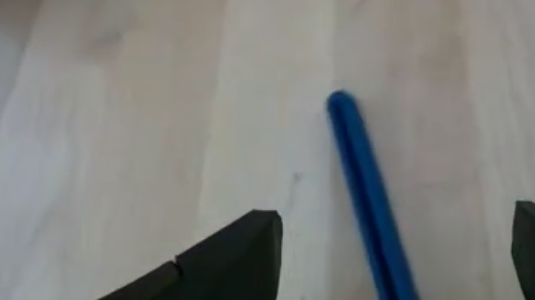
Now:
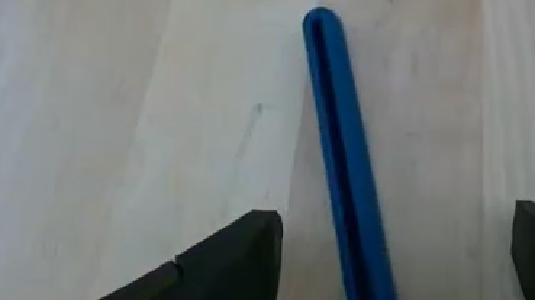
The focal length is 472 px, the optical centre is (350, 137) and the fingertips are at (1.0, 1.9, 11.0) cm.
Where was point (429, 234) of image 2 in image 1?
[447, 265]
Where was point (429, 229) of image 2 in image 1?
[446, 262]
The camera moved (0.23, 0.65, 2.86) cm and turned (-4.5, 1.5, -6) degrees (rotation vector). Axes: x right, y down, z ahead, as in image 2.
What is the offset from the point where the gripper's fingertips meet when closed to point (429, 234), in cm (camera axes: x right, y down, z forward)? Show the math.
In image 1: (447, 265)
Lens distortion: small
Corrected for the turn = (447, 265) rotated by (4.5, -1.5, 6) degrees = (421, 234)
Shift in x = 421 - 429 = -8 px, too small to triangulate
Estimated depth ≈ 10.9 cm
Right of the camera = (x - centre x) × depth / focal length = (429 - 350) × 10.9 / 472 = 1.8 cm
Down from the camera = (y - centre y) × depth / focal length = (234 - 137) × 10.9 / 472 = 2.2 cm
Offset = (right, down, depth) - fingertips = (1.8, 2.2, 10.9) - (1.0, 1.9, 11.0) = (0.8, 0.3, -0.1) cm
Is that point where the fingertips would close? yes
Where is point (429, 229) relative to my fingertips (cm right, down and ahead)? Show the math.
In image 1: (446, 262)
Lens distortion: small
Corrected for the turn = (446, 262) rotated by (4.5, -1.5, 6) degrees = (420, 231)
Shift in x = 420 - 429 = -9 px, too small to triangulate
Estimated depth ≈ 11.0 cm
Right of the camera = (x - centre x) × depth / focal length = (429 - 350) × 11.0 / 472 = 1.8 cm
Down from the camera = (y - centre y) × depth / focal length = (229 - 137) × 11.0 / 472 = 2.1 cm
Offset = (right, down, depth) - fingertips = (1.8, 2.1, 11.0) - (1.0, 1.9, 11.0) = (0.8, 0.2, 0.0) cm
Is that point where the fingertips would close? yes
